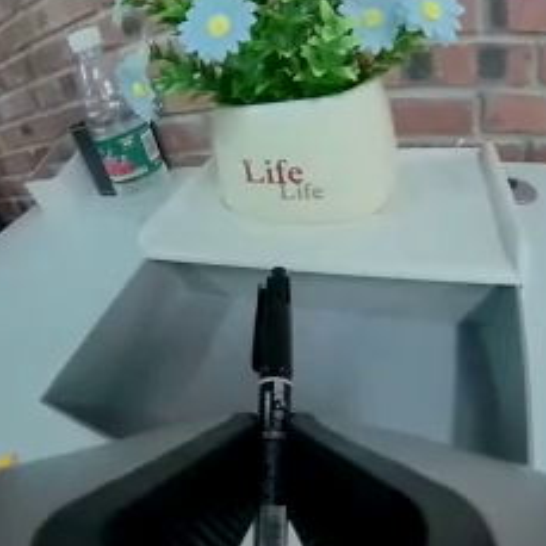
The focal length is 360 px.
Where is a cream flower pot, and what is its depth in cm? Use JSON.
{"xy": [315, 158], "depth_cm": 19.9}
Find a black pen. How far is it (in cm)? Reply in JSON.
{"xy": [273, 303], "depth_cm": 14.5}
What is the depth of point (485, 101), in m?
0.371
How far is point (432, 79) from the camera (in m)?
0.377
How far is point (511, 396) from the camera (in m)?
0.136
